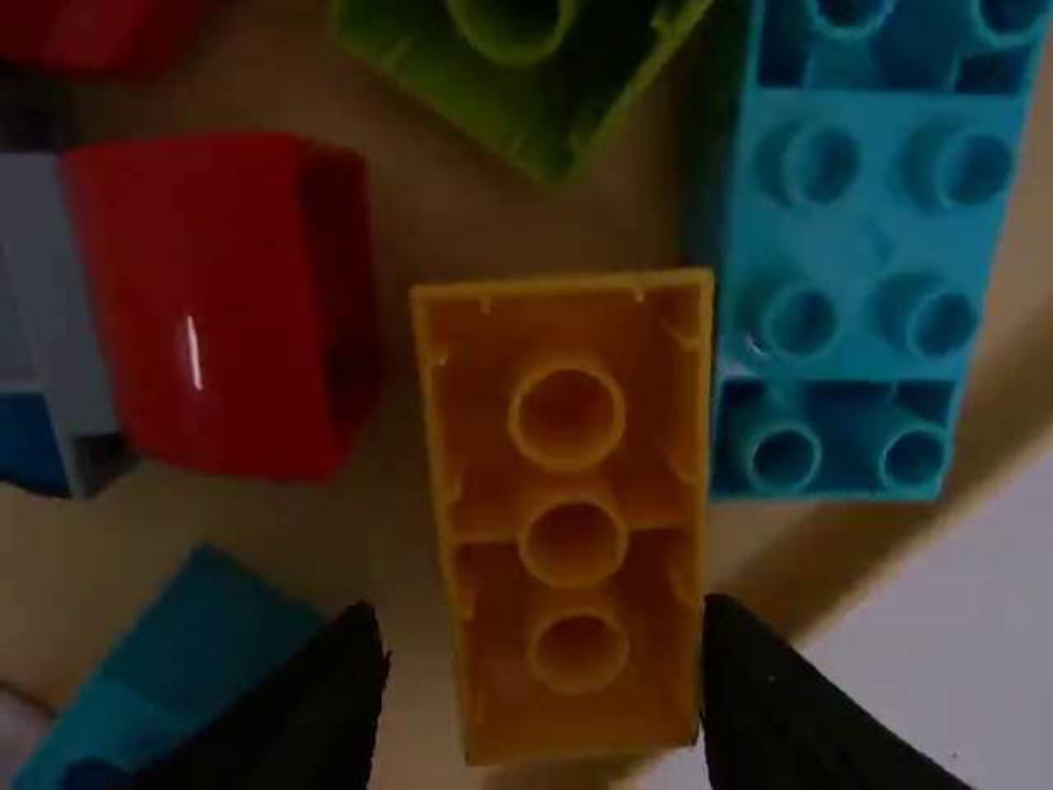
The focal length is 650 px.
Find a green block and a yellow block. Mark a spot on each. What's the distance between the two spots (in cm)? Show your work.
Green block: at (535, 78), depth ~ 7.3 cm
Yellow block: at (565, 385), depth ~ 7.0 cm
Gap across the image ~ 3.5 cm
Depth gap = 7.3 - 7.0 = 0.3 cm
Distance = sqrt(gap across the image**2 + depth gap**2) = sqrt(3.5**2 + 0.3**2) = 3.5 cm
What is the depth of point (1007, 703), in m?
0.122
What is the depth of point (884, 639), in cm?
11.6
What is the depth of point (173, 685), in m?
0.085
